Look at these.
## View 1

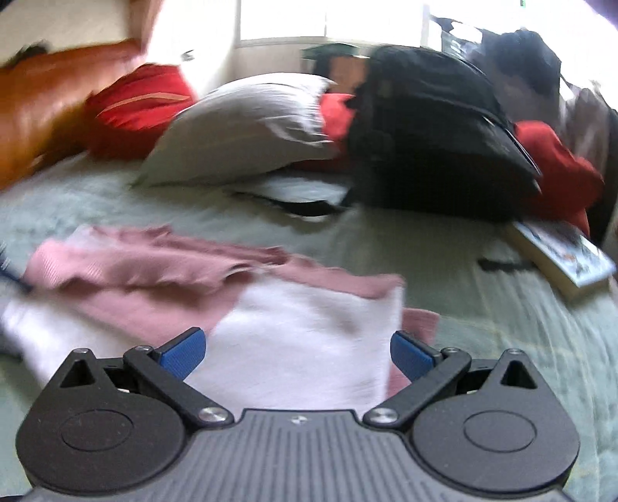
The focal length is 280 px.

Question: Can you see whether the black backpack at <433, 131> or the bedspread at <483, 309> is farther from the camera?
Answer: The black backpack

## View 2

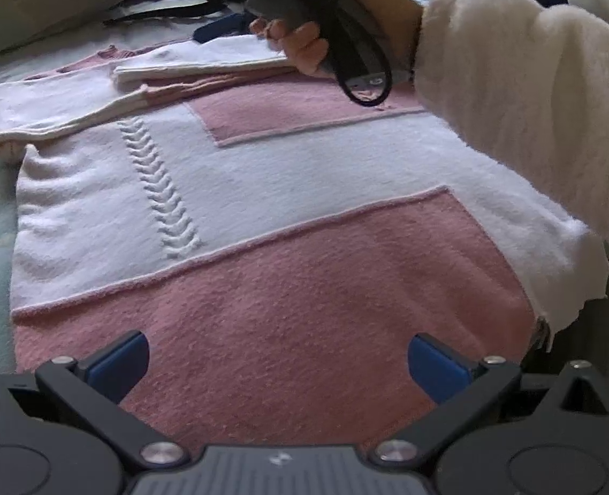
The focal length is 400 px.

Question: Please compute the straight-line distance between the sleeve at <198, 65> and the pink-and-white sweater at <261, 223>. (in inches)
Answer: ~8.5 inches

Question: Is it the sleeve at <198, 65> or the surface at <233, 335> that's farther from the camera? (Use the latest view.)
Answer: The sleeve at <198, 65>

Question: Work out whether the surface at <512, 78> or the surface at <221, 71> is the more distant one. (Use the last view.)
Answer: The surface at <221, 71>

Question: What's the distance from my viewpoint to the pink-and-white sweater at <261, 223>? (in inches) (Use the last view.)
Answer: ~9.3 inches

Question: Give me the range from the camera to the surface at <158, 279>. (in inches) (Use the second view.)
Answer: ~7.8 inches

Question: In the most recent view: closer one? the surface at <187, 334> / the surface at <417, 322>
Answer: The surface at <187, 334>

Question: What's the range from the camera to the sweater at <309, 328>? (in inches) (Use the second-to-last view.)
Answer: ~9.1 inches

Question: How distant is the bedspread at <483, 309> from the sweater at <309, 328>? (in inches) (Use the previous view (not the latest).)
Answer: ~8.1 inches

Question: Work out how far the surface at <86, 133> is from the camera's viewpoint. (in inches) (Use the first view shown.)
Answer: ~30.7 inches

